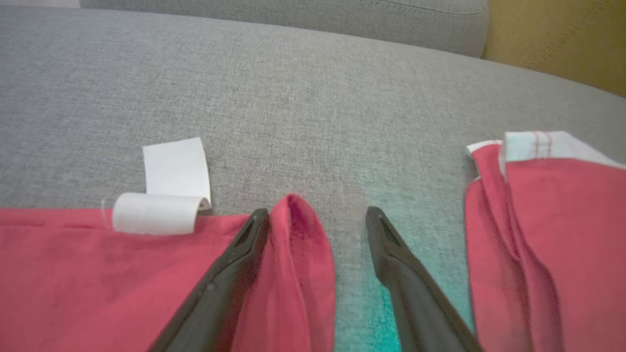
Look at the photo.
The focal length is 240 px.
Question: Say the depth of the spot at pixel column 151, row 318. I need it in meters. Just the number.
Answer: 0.077

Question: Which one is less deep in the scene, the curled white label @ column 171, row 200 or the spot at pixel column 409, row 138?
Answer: curled white label @ column 171, row 200

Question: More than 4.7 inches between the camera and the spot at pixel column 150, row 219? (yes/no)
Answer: No

